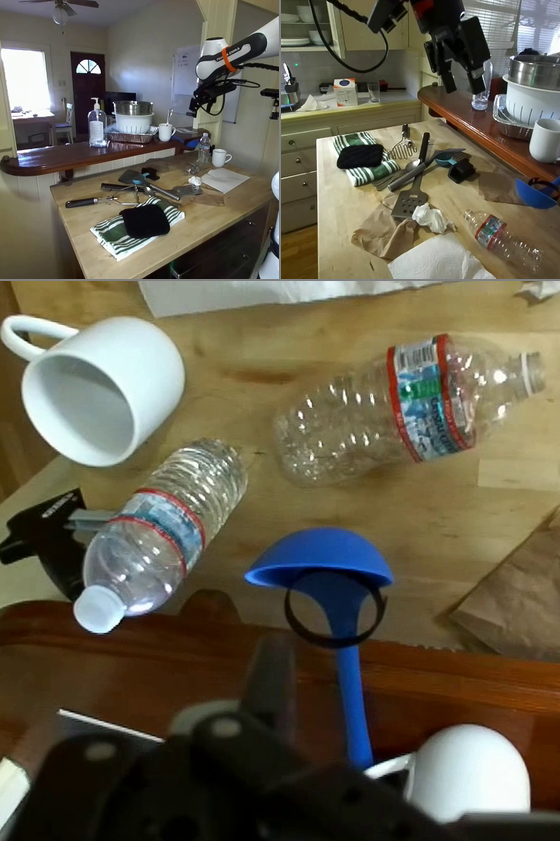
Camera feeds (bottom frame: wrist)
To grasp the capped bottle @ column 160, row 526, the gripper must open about 6 centimetres.
